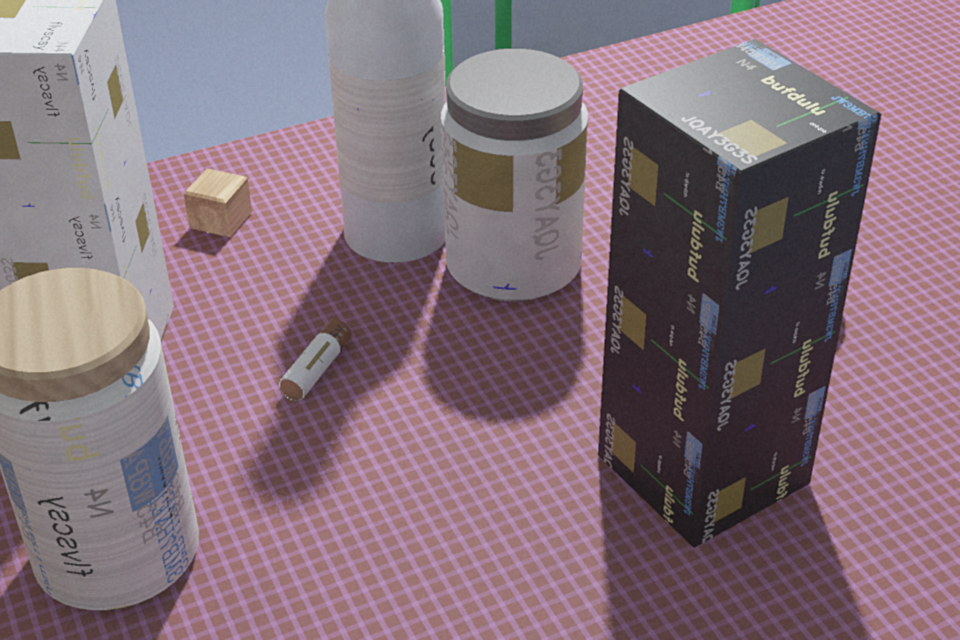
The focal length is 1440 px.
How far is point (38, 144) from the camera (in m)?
0.626
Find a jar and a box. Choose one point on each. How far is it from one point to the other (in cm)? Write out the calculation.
Jar: at (91, 440), depth ≈ 54.5 cm
Box: at (728, 280), depth ≈ 53.8 cm
Gap in the image plane ≈ 24.8 cm
Depth gap = 54.5 - 53.8 = 0.7 cm
Total distance = sqrt(gap in the image plane^2 + depth gap^2) = sqrt(24.8^2 + 0.7^2) = 24.8 cm
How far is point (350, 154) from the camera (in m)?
0.761
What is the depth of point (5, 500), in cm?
66.2
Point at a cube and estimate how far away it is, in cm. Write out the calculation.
Position in the image: (218, 202)
Edge pixels: (184, 195), (251, 210)
Size in the image = sqrt((251 - 184)^2 + (210 - 195)^2) = 69 px
True size ≈ 4.0 cm
Depth = focal length * true size / size in the image = 1440 * 4.0 / 69 = 83.5 cm
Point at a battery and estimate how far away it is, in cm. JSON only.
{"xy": [315, 360], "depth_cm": 71.4}
